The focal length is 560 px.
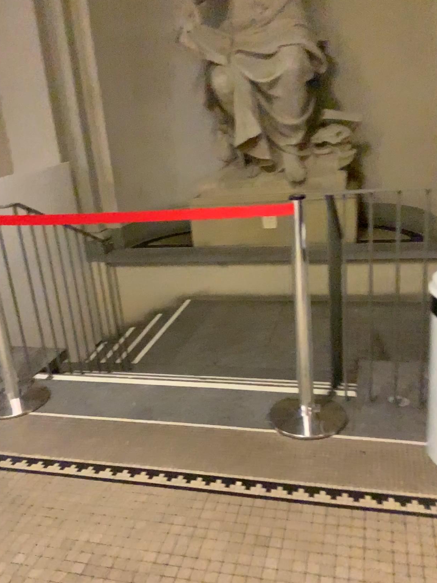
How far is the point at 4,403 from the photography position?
9.50 feet

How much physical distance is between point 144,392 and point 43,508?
2.87ft

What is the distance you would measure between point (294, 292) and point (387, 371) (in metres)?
0.75

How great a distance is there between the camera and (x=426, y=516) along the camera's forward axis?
1909 mm

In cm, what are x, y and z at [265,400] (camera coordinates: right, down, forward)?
(23, 54, 278)

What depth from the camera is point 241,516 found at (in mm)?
1990

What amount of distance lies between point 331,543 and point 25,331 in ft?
12.0

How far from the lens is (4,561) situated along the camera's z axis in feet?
6.18

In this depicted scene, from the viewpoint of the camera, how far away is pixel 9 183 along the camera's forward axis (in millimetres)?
4663

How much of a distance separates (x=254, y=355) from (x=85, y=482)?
223 centimetres

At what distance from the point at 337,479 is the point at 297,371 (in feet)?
1.75

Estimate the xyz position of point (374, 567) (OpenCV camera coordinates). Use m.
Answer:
(0.48, 0.85, 1.74)

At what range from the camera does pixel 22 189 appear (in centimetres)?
480

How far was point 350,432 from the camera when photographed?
7.94 ft

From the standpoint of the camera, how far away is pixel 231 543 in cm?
188

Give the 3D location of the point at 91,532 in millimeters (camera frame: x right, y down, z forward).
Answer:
(-450, 853, 1980)

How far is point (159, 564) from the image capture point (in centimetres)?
181

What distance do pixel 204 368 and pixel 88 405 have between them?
139 cm
